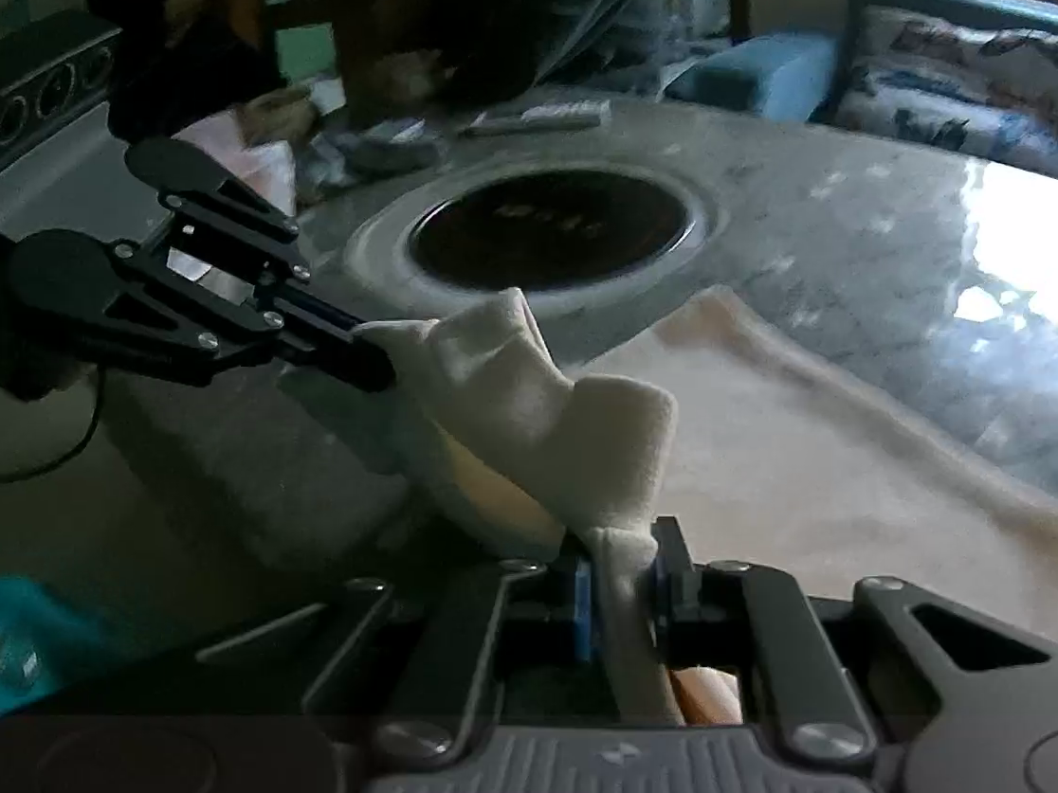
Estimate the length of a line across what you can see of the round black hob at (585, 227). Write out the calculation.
Physical span: about 24.0 cm
Opposite edges: (408, 247), (691, 216)
Apparent span = sqrt((691 - 408)^2 + (247 - 216)^2) = 285 px
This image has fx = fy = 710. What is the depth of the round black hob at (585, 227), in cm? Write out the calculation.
Depth = focal length * physical span / apparent span = 710 * 24.0 / 285 = 59.8 cm
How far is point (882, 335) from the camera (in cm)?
42.6
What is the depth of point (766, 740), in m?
0.057
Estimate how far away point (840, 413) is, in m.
0.361
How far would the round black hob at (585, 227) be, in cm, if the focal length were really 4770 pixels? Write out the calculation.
Depth = focal length * physical span / apparent span = 4770 * 24.0 / 285 = 401.7 cm
